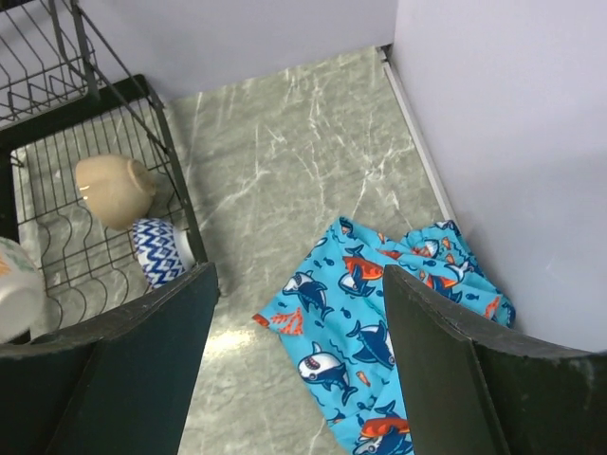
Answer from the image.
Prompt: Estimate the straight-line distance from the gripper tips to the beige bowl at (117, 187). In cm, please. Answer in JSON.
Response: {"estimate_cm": 45}

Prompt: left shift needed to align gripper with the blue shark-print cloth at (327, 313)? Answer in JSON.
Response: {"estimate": false}

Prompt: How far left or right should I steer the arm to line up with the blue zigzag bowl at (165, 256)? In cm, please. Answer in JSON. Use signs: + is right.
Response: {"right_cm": -18}

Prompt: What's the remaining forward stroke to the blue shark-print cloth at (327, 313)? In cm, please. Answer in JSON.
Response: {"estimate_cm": 15}

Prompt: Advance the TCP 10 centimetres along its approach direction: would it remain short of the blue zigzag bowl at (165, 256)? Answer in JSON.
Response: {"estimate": true}

